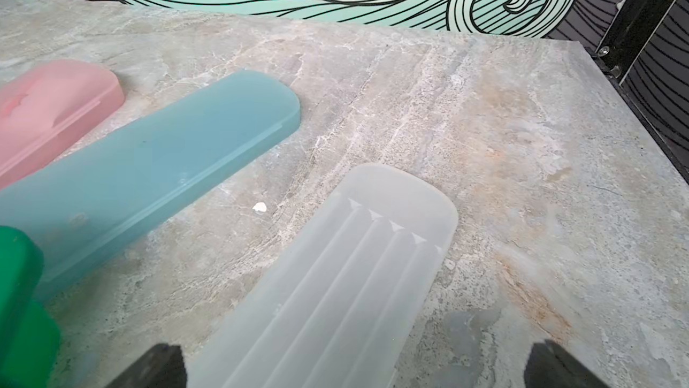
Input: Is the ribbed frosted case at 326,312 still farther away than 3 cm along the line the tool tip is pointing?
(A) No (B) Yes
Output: (B) Yes
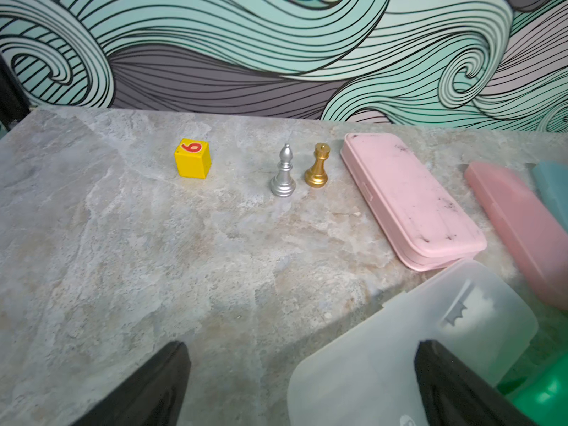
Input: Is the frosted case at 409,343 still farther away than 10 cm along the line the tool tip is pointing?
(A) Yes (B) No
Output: (B) No
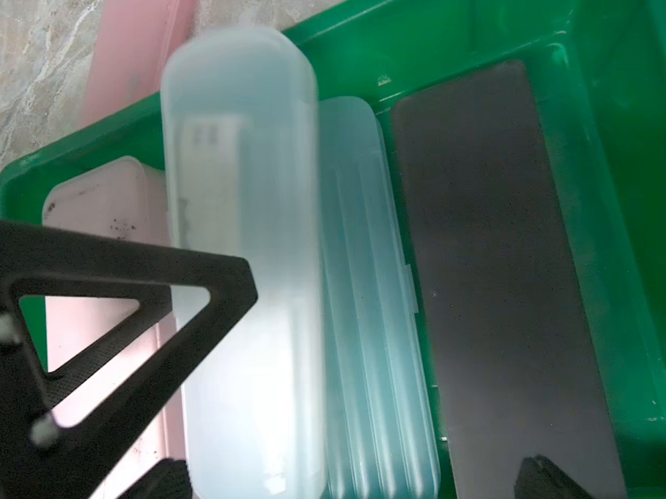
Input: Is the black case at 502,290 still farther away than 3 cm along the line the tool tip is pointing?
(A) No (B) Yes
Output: (B) Yes
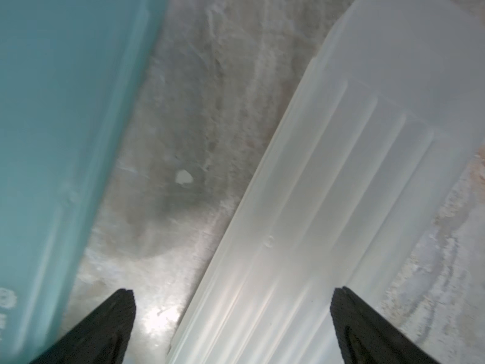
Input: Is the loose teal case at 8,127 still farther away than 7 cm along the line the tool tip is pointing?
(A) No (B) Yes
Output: (A) No
